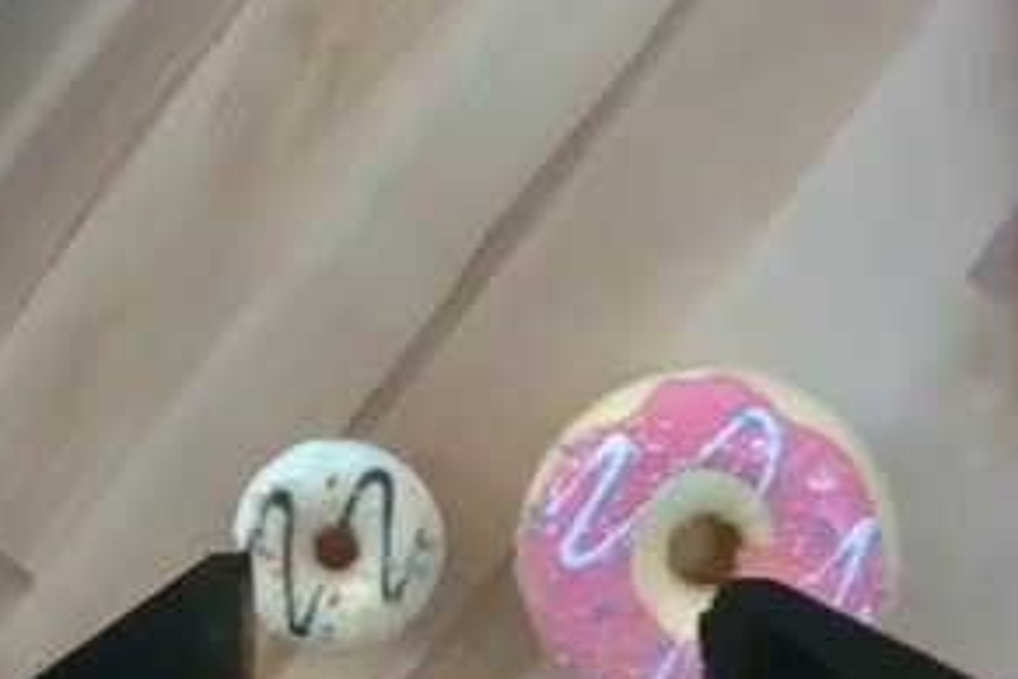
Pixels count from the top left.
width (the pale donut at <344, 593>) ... 0.046 metres
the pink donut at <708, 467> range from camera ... 0.242 metres
